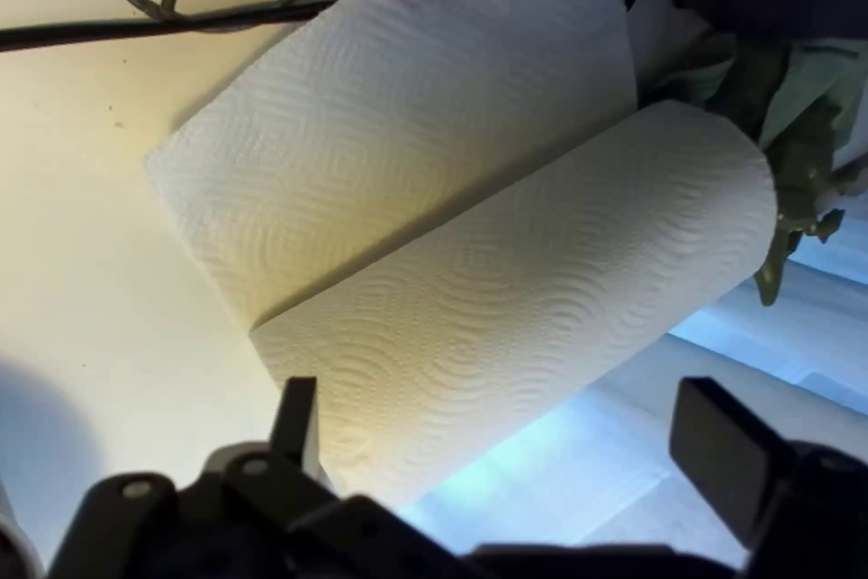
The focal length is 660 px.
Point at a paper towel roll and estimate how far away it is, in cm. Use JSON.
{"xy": [479, 325], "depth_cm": 32.2}
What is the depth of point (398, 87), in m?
0.346
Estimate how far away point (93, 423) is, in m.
0.345
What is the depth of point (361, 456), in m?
0.311
